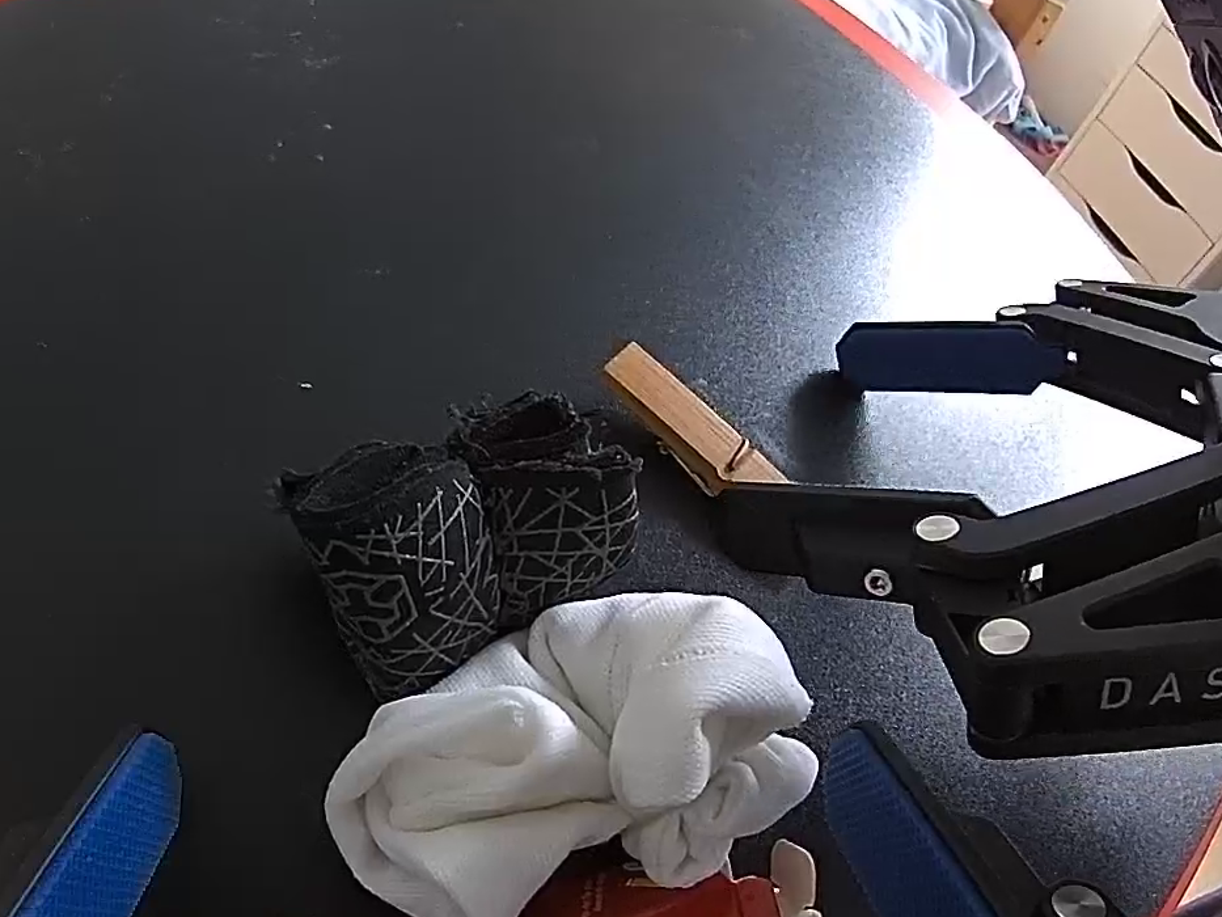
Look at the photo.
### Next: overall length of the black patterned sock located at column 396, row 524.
3.6 cm

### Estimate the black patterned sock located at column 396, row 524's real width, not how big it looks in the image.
2.5 cm

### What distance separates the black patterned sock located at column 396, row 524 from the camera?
10.5 cm

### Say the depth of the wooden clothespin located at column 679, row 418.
16.6 cm

